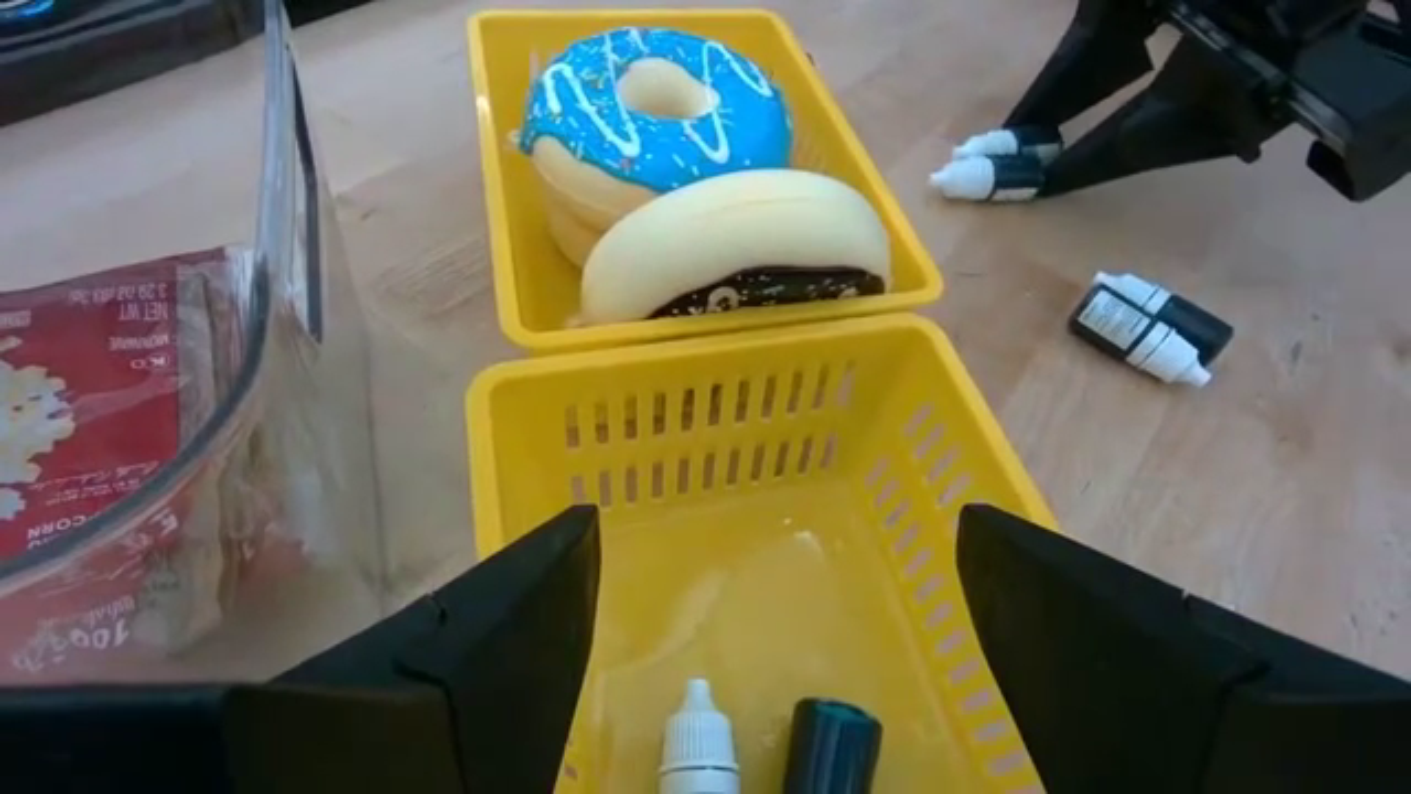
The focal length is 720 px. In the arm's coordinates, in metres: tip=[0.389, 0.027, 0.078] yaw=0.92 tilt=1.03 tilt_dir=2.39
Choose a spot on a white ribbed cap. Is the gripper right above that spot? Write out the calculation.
White ribbed cap: pixel (697, 746)
Going straight down, the gripper lands at: (706, 673)
Gap right in the image ≈ -0.001 m
Gap up in the image ≈ -0.016 m
Image right, in the arm's axes = (cos(yaw), sin(yaw)) = (cos(0.92), sin(0.92)) = (0.606, 0.796)
Image up, in the arm's axes = (-sin(yaw), cos(yaw)) = (-0.796, 0.606)
Move = gap right · image right + gap up · image up = -0.001 · (0.606, 0.796) + (-0.016) · (-0.796, 0.606) = (0.012, -0.010) m
Goal = tip + move = (0.389, 0.027) + (0.012, -0.010) = (0.401, 0.017) m
Distance to move = √(0.012² + (-0.010)²) = 0.016 m
Lined up (within 0.02 m)? 0.016 < 0.02, so yes
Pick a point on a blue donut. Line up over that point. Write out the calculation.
Blue donut: pixel (658, 153)
Going straight down, the gripper lands at: (706, 673)
Gap right in the image ≈ -0.023 m
Gap up in the image ≈ 0.124 m
Image right, in the arm's axes = (cos(yaw), sin(yaw)) = (cos(0.92), sin(0.92)) = (0.606, 0.796)
Image up, in the arm's axes = (-sin(yaw), cos(yaw)) = (-0.796, 0.606)
Move = gap right · image right + gap up · image up = -0.023 · (0.606, 0.796) + 0.124 · (-0.796, 0.606) = (-0.113, 0.057) m
Goal = tip + move = (0.389, 0.027) + (-0.113, 0.057) = (0.276, 0.084) m
Distance to move = √((-0.113)² + 0.057²) = 0.127 m
Lined up before the move (within 0.02 m)? 0.127 ≥ 0.02, so no
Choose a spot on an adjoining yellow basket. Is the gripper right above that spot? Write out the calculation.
Adjoining yellow basket: pixel (516, 36)
Going straight down, the gripper lands at: (706, 673)
Gap right in the image ≈ -0.073 m
Gap up in the image ≈ 0.195 m
Image right, in the arm's axes = (cos(yaw), sin(yaw)) = (cos(0.92), sin(0.92)) = (0.606, 0.796)
Image up, in the arm's axes = (-sin(yaw), cos(yaw)) = (-0.796, 0.606)
Move = gap right · image right + gap up · image up = -0.073 · (0.606, 0.796) + 0.195 · (-0.796, 0.606) = (-0.199, 0.060) m
Goal = tip + move = (0.389, 0.027) + (-0.199, 0.060) = (0.190, 0.087) m
Distance to move = √((-0.199)² + 0.060²) = 0.208 m
Lined up (within 0.02 m)? 0.208 ≥ 0.02, so no
